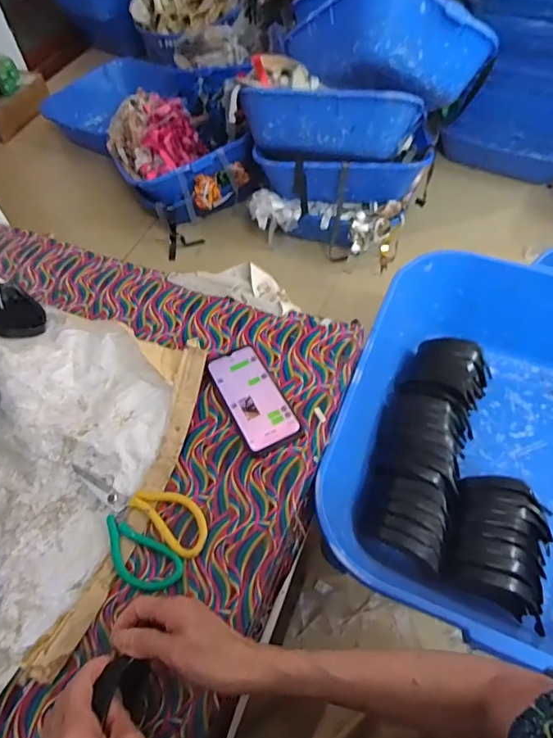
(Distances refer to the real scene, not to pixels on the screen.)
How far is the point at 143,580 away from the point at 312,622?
29.05 inches

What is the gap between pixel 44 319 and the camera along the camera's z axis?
0.725 metres

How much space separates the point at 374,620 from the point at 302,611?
173 millimetres

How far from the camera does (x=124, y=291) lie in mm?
759

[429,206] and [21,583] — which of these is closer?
[21,583]

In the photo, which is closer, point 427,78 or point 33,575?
point 33,575

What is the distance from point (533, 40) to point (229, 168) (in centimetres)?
110.5

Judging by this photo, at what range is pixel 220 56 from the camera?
81.54 inches

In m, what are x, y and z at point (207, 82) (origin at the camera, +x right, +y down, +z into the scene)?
(-0.292, -1.217, 1.982)

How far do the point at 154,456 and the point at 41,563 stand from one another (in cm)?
17.0

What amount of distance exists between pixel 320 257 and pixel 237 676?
5.089ft

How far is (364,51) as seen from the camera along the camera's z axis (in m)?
1.363

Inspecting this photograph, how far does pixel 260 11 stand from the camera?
1889 mm

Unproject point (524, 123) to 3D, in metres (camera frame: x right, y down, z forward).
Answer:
(0.952, -0.943, 1.805)

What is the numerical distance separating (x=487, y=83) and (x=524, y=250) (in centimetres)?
62.4

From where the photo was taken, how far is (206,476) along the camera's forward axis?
576 millimetres

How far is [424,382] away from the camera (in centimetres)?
77.3

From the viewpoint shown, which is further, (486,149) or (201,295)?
(486,149)

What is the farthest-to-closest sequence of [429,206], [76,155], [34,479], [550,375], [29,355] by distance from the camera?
[76,155] → [429,206] → [550,375] → [29,355] → [34,479]

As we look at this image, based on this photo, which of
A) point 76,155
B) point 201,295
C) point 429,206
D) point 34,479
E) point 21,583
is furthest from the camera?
point 76,155

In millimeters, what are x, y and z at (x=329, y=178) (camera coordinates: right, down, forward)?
(180, -647, 1584)

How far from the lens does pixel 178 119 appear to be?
175.0cm

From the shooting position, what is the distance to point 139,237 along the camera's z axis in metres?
1.952
